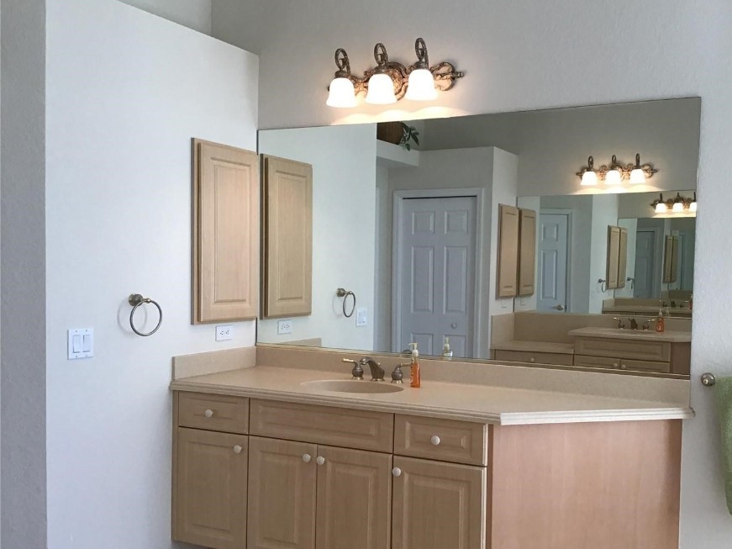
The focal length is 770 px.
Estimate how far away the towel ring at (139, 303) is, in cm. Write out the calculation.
Edge pixels: (140, 293), (140, 336)
Physical span ≈ 17.5 cm
Apparent span = 336 − 293 = 43 px
Distance = focal length × physical span / apparent span = 770 × 17.5 / 43 = 313.4 cm
